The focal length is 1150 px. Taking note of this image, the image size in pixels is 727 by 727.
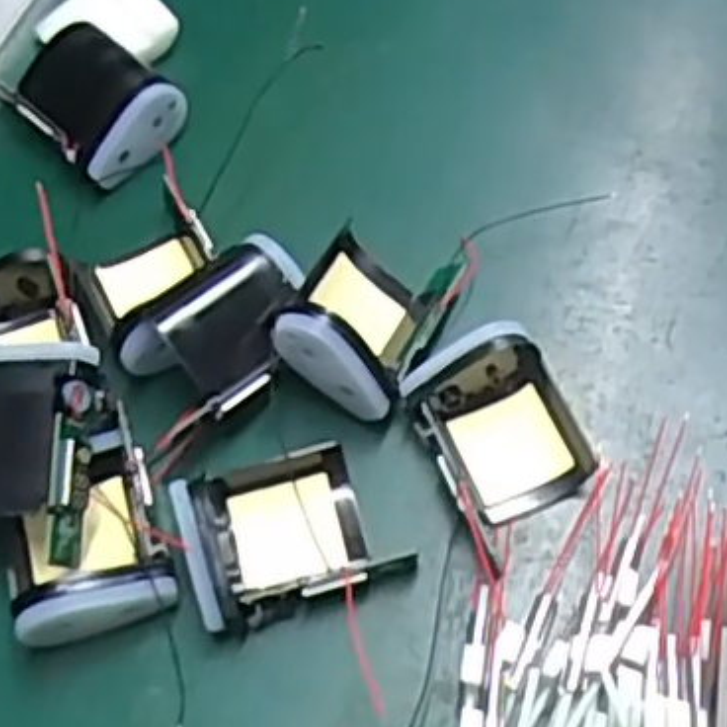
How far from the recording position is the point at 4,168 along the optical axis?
343mm

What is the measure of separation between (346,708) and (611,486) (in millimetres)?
83

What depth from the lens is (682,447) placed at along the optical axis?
28.9cm

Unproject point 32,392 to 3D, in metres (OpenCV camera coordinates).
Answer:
(-0.077, 0.006, 0.276)

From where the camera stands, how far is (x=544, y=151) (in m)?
0.339

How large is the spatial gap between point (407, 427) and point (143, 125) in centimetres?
12.1

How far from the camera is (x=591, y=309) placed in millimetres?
313

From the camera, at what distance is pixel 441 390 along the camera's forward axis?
0.292 m

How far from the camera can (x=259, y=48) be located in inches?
14.32

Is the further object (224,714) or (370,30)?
(370,30)

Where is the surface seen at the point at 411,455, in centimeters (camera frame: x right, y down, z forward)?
(1.3, 2.3, 29.7)

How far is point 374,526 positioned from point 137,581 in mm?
58

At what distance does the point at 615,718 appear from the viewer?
250 millimetres

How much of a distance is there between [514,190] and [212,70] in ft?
0.348

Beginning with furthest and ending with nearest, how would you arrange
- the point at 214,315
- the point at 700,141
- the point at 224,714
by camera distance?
the point at 700,141, the point at 214,315, the point at 224,714

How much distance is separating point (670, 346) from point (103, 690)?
0.544ft

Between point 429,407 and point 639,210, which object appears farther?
point 639,210

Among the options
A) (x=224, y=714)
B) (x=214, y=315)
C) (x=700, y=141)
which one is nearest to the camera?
(x=224, y=714)

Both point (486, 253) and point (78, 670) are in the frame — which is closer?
point (78, 670)

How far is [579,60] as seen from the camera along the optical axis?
1.174 feet

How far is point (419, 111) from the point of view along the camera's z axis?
1.128 ft

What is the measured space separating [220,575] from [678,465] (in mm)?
115

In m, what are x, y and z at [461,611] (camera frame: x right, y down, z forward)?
(0.024, 0.059, 0.277)
